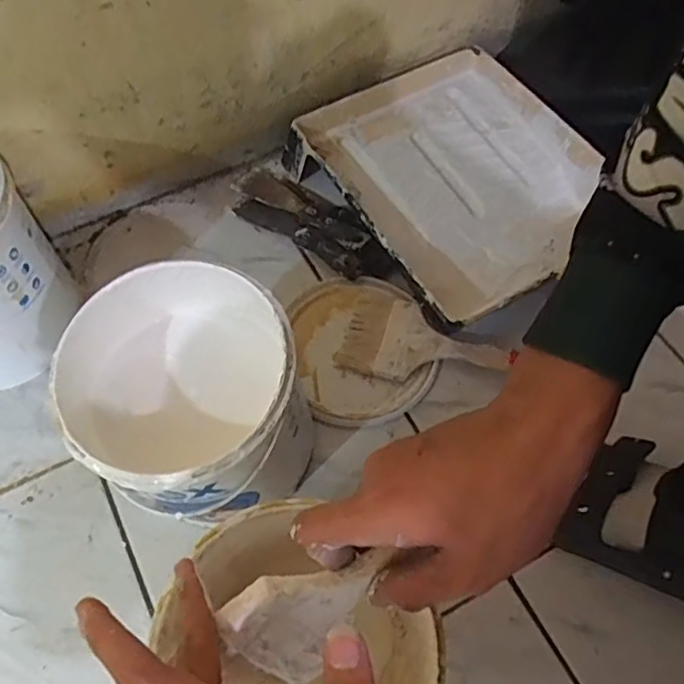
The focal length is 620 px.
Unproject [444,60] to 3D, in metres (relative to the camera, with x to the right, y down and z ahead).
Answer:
(0.141, -0.386, 0.846)

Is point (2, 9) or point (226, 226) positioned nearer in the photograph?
point (2, 9)

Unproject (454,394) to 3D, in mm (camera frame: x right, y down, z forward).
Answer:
(124, 58, 681)

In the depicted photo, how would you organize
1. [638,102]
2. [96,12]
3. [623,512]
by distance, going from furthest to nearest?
[638,102], [96,12], [623,512]

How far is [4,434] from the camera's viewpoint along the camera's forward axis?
0.644 metres

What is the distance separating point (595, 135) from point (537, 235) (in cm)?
14.9

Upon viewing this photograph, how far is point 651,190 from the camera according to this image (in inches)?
10.44

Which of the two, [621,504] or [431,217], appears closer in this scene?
[621,504]

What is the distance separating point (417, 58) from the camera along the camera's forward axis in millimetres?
842

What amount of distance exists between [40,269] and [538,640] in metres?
0.589

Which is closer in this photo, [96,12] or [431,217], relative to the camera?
[96,12]

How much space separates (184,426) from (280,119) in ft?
1.572

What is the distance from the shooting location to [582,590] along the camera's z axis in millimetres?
566

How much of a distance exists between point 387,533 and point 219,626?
0.334ft

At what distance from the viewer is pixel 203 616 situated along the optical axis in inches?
11.78

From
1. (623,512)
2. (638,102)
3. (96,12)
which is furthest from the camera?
(638,102)

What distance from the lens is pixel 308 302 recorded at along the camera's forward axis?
0.723 meters

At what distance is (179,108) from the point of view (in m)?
0.729

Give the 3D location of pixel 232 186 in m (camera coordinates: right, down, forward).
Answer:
(-0.143, -0.203, 0.807)

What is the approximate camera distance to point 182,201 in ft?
2.655

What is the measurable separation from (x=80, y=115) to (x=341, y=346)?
38.0 centimetres

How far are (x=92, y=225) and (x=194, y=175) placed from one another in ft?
0.478

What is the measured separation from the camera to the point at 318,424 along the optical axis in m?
0.644
